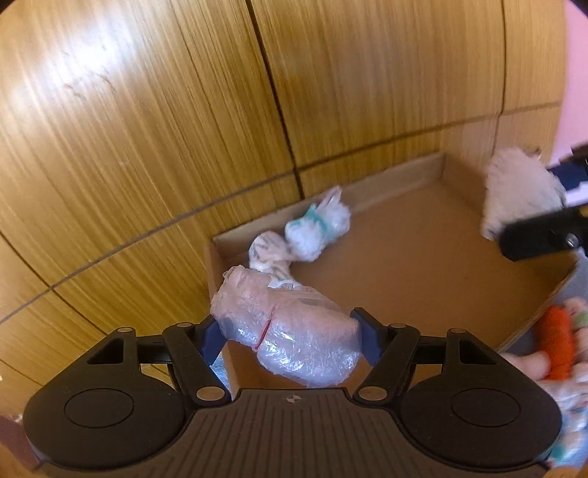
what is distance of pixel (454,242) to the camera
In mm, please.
269 millimeters
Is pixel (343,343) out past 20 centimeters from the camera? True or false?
false
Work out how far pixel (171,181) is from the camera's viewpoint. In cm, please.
23.1 centimeters
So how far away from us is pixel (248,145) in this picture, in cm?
23.6 centimeters
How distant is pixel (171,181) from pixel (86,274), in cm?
16.3 centimeters
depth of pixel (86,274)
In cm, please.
25.2 centimeters
